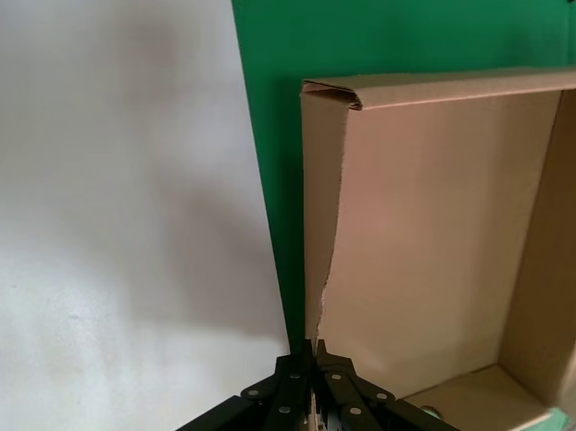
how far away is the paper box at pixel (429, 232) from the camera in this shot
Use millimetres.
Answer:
roughly 237 millimetres
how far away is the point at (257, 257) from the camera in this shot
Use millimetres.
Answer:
roughly 208 millimetres
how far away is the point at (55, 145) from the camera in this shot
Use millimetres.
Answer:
roughly 159 millimetres
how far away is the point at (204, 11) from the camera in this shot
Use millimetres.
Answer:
roughly 173 millimetres
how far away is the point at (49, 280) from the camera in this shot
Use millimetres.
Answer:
roughly 169 millimetres
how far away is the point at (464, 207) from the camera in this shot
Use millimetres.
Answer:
roughly 242 millimetres
